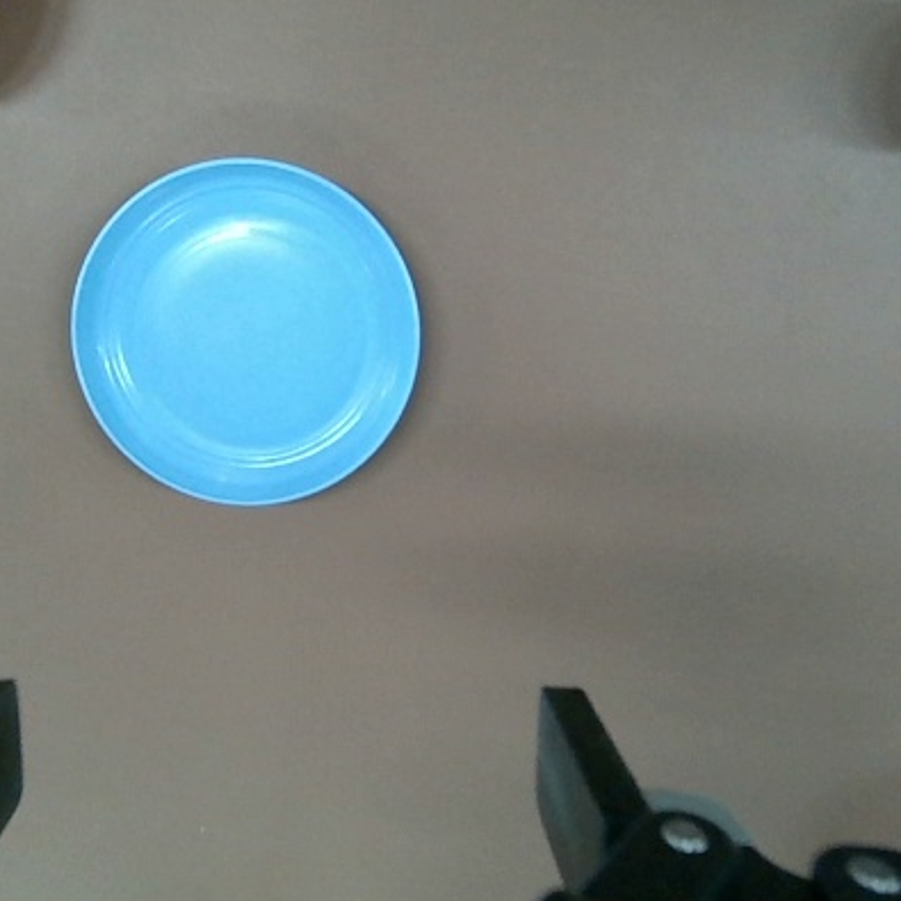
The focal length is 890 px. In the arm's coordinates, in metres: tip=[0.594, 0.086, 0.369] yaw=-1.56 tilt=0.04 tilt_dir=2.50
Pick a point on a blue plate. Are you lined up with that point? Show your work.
Blue plate: pixel (245, 320)
Where the gripper would land: (337, 395)
Offset right in the image ≈ -0.055 m
Offset up in the image ≈ 0.046 m
Image right, in the arm's axes = (cos(yaw), sin(yaw)) = (cos(-1.56), sin(-1.56)) = (0.011, -1.000)
Image up, in the arm's axes = (-sin(yaw), cos(yaw)) = (1.000, 0.011)
Move = offset right × image right + offset up × image up = -0.055 × (0.011, -1.000) + 0.046 × (1.000, 0.011) = (0.045, 0.056) m
Goal = tip + move = (0.594, 0.086) + (0.045, 0.056) = (0.639, 0.142) m
Length of the move = √(0.045² + 0.056²) = 0.072 m
Lined up (within 0.02 m)? 0.072 ≥ 0.02, so no
